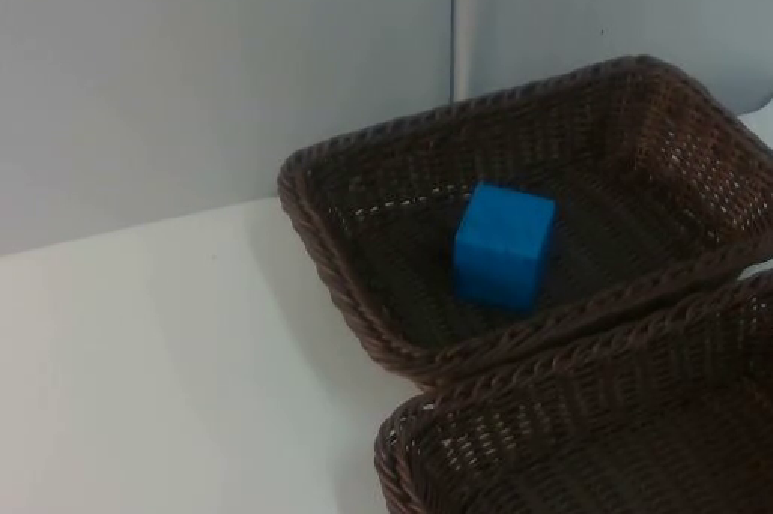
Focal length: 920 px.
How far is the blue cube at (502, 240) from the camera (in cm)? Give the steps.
Physical span ≈ 7.1 cm
Endpoints: (489, 306), (513, 189)
Apparent span = √((513 − 489)² + (306 − 189)²) = 119 px
Depth = focal length × physical span ÷ apparent span = 920 × 7.1 ÷ 119 = 54.9 cm
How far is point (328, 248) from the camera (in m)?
0.52
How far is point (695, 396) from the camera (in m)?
0.54
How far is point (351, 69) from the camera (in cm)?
59.0
